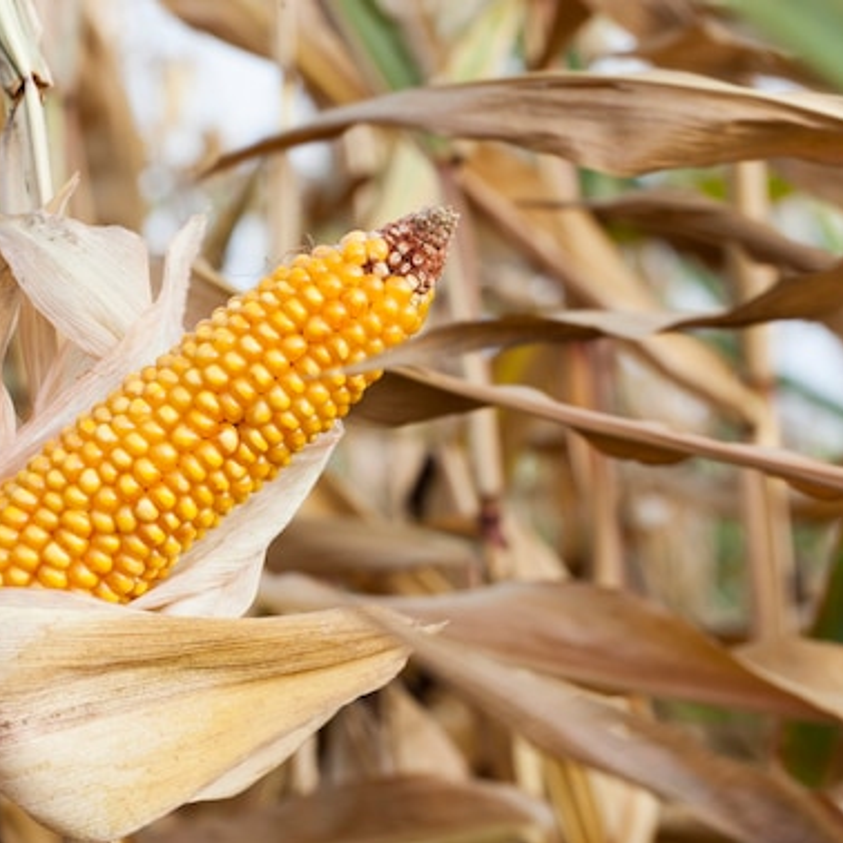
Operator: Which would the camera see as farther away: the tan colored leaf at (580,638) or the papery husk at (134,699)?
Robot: tan colored leaf
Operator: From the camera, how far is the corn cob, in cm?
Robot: 61.7
